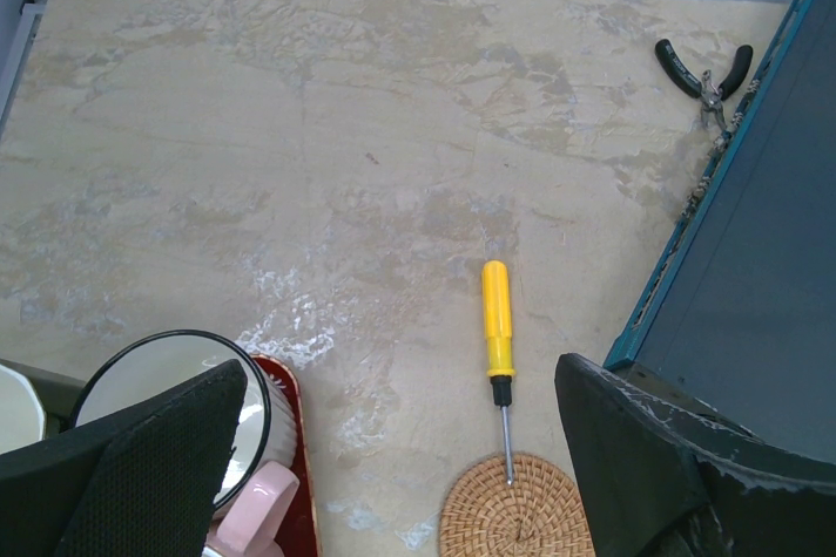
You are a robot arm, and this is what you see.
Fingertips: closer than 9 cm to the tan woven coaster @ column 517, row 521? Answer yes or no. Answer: No
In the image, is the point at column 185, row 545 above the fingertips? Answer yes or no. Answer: No
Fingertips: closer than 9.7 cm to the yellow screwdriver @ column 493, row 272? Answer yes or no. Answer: No
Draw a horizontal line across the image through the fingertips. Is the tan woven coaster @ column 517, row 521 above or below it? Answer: Below
